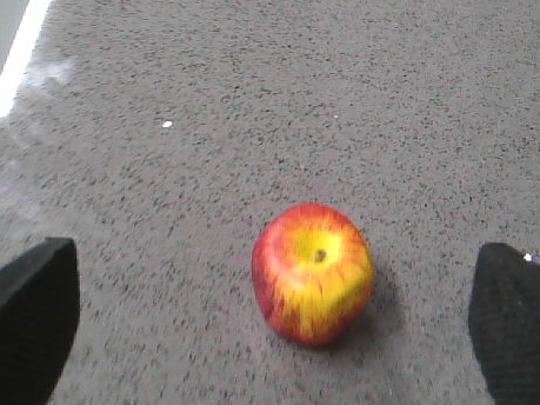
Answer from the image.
Operator: Not the length, the width: how wide is the apple? Use inches. Use a full sentence.
Robot: From the image, the width of the apple is estimated at 2.9 inches.
Operator: Guess how far the apple is from the lens. Use inches. Use a full sentence.
Robot: The z-distance from the camera to the apple is 12.7 inches.
